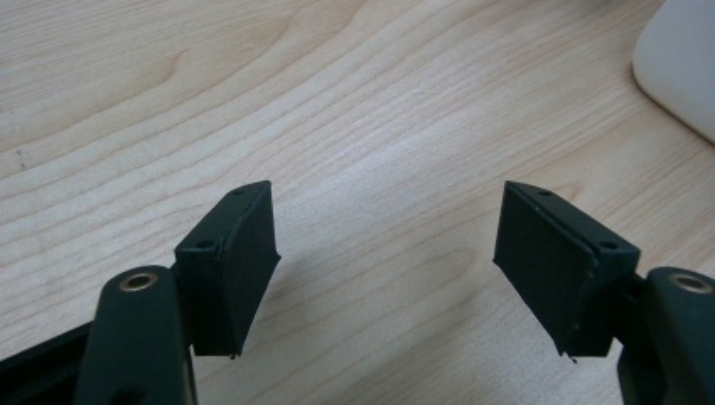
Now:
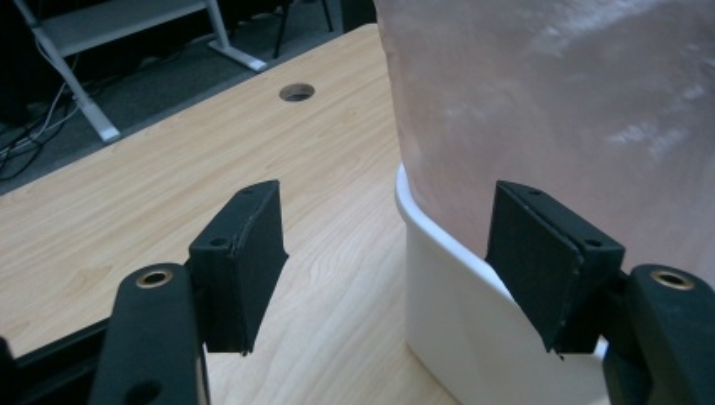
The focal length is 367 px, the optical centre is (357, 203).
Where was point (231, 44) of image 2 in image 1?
out of view
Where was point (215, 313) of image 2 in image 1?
on the gripper
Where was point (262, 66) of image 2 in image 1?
out of view
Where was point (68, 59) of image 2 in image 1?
out of view
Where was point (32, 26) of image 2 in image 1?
out of view
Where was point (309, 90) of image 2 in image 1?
out of view
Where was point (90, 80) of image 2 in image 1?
out of view
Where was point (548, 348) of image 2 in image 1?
on the gripper
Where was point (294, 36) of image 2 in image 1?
out of view
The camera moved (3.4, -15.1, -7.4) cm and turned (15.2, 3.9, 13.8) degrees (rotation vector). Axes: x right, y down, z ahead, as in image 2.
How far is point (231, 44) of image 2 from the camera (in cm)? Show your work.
In image 1: out of view, so can't triangulate
Depth ≈ 202.6 cm
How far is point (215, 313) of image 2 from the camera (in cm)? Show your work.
In image 1: it moves with the camera, so can't triangulate
Depth ≈ 7.4 cm
